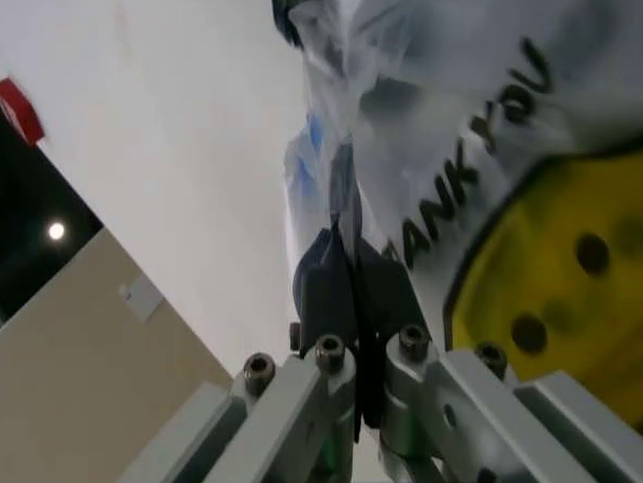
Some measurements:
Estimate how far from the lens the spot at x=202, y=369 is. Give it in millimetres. Roughly 2044 millimetres
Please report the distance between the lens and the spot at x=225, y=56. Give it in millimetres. Roughly 350 millimetres
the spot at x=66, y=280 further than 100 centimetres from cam Yes
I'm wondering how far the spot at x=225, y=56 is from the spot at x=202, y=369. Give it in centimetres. Roughly 193.7 centimetres
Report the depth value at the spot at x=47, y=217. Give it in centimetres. Roughly 366.8 centimetres
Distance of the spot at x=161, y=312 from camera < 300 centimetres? Yes
